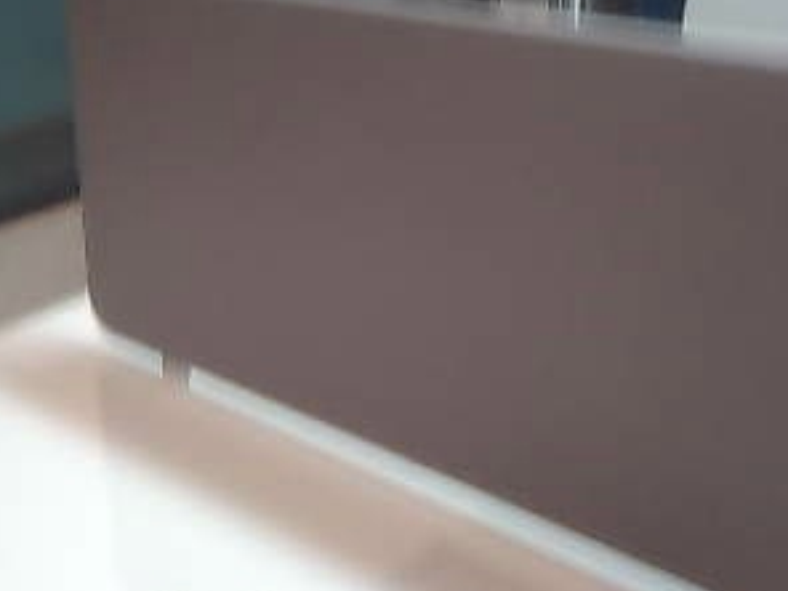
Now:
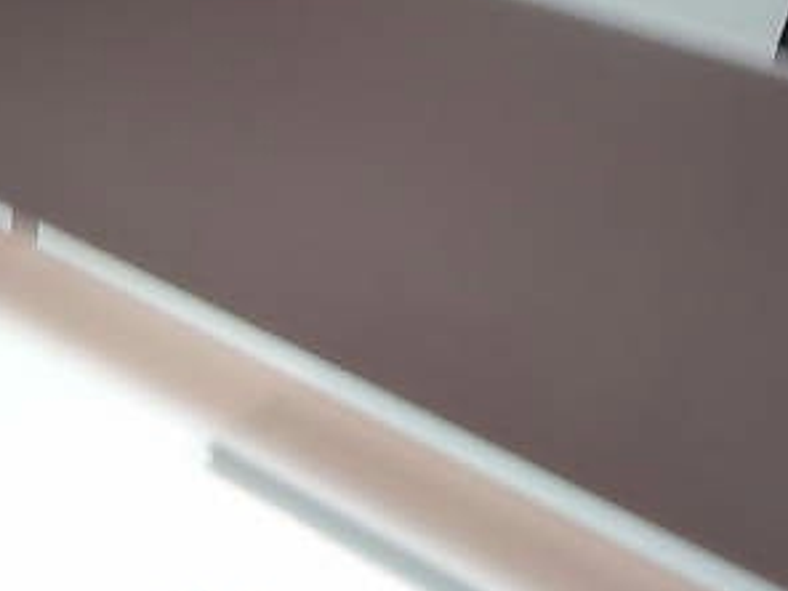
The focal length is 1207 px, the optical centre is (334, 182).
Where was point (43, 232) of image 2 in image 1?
[194, 375]
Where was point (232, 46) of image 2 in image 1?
[336, 157]
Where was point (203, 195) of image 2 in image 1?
[335, 318]
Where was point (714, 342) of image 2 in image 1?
out of view
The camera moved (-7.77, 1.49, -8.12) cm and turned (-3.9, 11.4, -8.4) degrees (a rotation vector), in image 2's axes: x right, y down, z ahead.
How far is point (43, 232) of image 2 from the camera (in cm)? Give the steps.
Same point in image 1: (194, 375)
Lens distortion: small
With the camera's turn undone = (194, 375) rotated by (3.9, -11.4, 8.4) degrees = (-78, 257)
Disparity in x = -78 − 43 = -121 px
Pixels from centre = -78 − 334 = -412 px
Depth = (focal length × move right − pixels from centre × move ahead) ÷ disparity = (1207 × (-7.77) − (-412) × (-8.12)) ÷ (-121) = (-9378.39 − 3345.44) ÷ (-121) = -12723.83 ÷ (-121) = 105.2 cm
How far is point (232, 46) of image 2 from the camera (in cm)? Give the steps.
Same point in image 1: (336, 157)
Lens distortion: small
With the camera's turn undone = (336, 157) rotated by (3.9, -11.4, 8.4) degrees = (103, 56)
Disparity in x = 103 − 232 = -129 px
Pixels from centre = 103 − 334 = -231 px
Depth = (focal length × move right − pixels from centre × move ahead) ÷ disparity = (1207 × (-7.77) − (-231) × (-8.12)) ÷ (-129) = (-9378.39 − 1875.72) ÷ (-129) = -11254.11 ÷ (-129) = 87.2 cm
